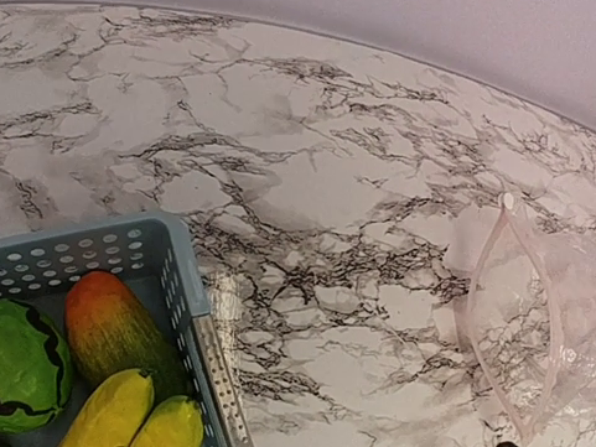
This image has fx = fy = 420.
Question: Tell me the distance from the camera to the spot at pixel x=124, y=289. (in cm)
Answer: roughly 24.0 cm

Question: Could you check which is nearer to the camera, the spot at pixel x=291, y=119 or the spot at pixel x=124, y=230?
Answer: the spot at pixel x=124, y=230

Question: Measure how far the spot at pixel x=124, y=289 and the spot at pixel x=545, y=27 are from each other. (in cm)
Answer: roughly 61.8 cm

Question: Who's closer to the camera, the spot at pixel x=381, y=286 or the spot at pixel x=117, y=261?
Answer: the spot at pixel x=117, y=261

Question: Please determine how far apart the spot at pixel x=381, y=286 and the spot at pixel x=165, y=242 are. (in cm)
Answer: roughly 19.5 cm

